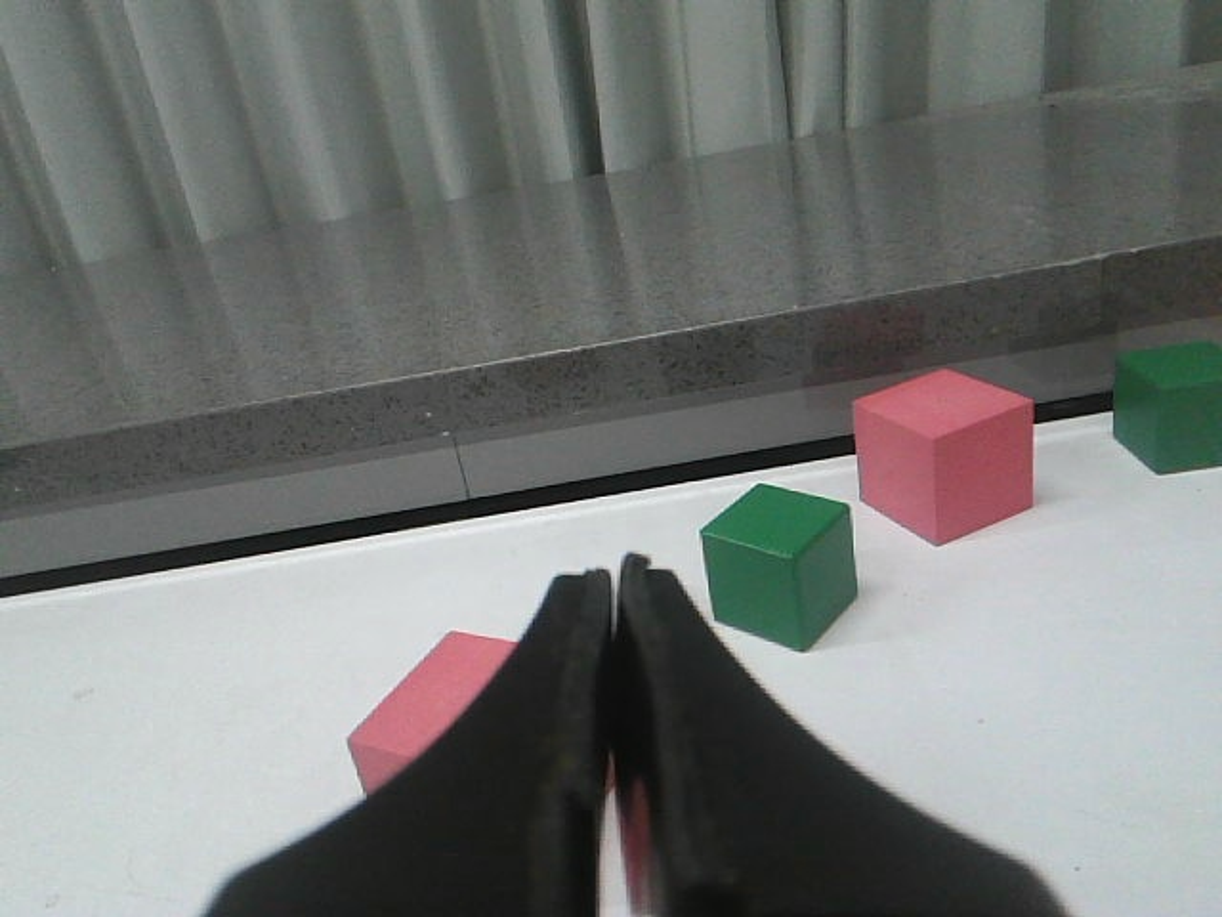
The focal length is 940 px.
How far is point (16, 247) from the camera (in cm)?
105.8
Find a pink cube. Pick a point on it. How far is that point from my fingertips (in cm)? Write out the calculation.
Where the fingertips would meet: pixel (608, 687), depth ≈ 11.6 cm
Pink cube: pixel (944, 438), depth ≈ 43.6 cm
Ahead = object depth − fingertip depth = 43.6 − 11.6 = 32.0 cm
Right of the fingertips ≈ 15.4 cm
Down from the fingertips ≈ -2.4 cm
Distance = √(ahead² + right² + down²) = √(32.0² + 15.4² + (-2.4)²) = 35.6 cm
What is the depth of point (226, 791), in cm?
38.6
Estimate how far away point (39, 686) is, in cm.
47.2
